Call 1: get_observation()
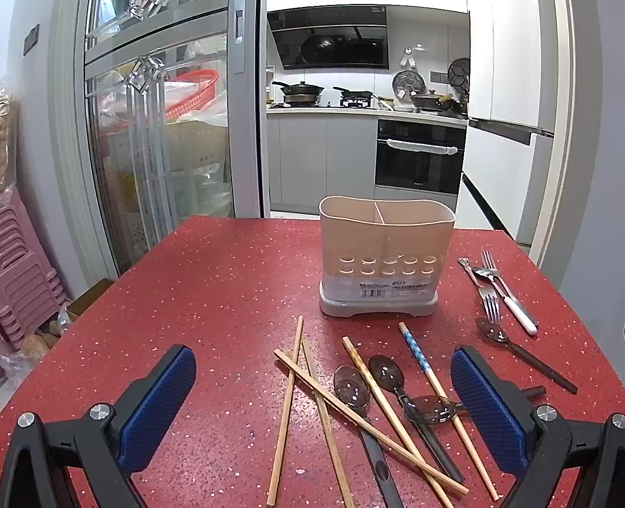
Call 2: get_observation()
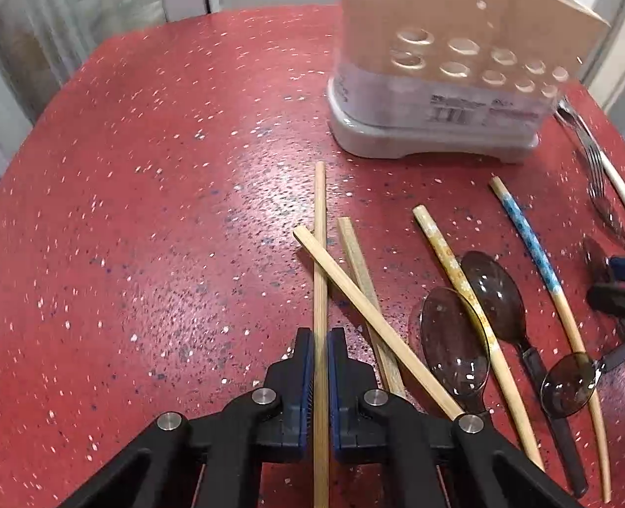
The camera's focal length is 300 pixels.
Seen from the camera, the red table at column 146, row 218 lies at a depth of 169 millimeters.
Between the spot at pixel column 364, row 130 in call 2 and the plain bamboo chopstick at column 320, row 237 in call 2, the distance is 73 millimeters.
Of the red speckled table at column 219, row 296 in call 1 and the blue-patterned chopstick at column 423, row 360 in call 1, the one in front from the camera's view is the blue-patterned chopstick.
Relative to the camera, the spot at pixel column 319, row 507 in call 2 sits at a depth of 99 millimeters.
